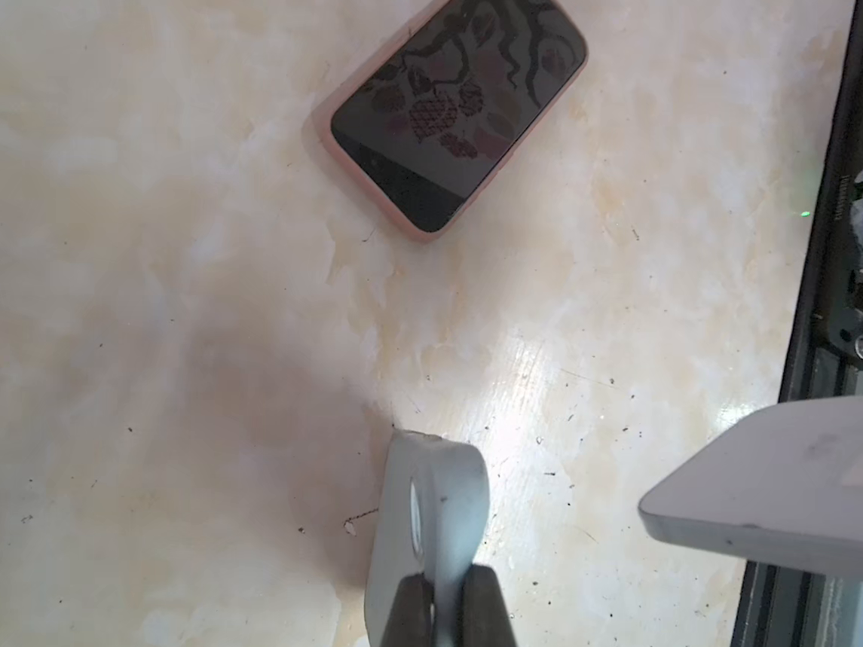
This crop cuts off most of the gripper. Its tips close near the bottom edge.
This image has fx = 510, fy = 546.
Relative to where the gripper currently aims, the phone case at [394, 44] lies 1.9 cm to the left and 8.8 cm up.
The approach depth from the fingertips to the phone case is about 22.1 cm.
